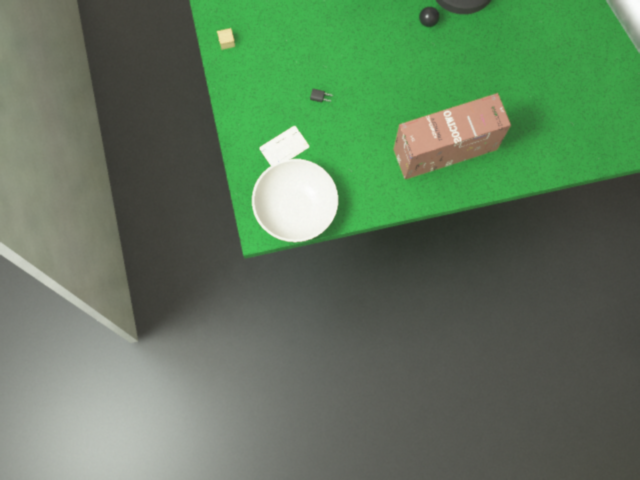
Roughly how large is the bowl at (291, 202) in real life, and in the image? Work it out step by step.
Real size ~ 16.3 cm
Opposite edges: (265, 229), (324, 171)
Size in the image = sqrt((324 - 265)**2 + (229 - 171)**2) = 83 px
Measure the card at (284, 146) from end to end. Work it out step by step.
Real size ~ 8.6 cm
Opposite edges: (266, 158), (301, 136)
Size in the image = sqrt((301 - 266)**2 + (158 - 136)**2) = 41 px
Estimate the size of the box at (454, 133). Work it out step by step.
Real size ~ 22.5 cm
Opposite edges: (396, 153), (507, 117)
Size in the image = sqrt((507 - 396)**2 + (153 - 117)**2) = 117 px
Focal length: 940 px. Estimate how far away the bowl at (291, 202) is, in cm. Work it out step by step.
Distance from the camera = focal length * real size / size in the image = 940 * 16.3 / 83 = 184.6 cm
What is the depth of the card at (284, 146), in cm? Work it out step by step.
Distance from the camera = focal length * real size / size in the image = 940 * 8.6 / 41 = 197.2 cm
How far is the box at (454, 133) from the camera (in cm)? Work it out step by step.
Distance from the camera = focal length * real size / size in the image = 940 * 22.5 / 117 = 180.8 cm
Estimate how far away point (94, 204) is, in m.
2.245
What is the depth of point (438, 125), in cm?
176.2
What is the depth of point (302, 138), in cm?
190.4
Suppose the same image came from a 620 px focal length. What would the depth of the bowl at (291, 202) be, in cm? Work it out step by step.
Distance from the camera = focal length * real size / size in the image = 620 * 16.3 / 83 = 121.8 cm
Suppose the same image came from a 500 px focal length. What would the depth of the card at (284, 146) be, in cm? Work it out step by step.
Distance from the camera = focal length * real size / size in the image = 500 * 8.6 / 41 = 104.9 cm
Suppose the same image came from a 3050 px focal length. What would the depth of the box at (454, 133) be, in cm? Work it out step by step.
Distance from the camera = focal length * real size / size in the image = 3050 * 22.5 / 117 = 586.5 cm
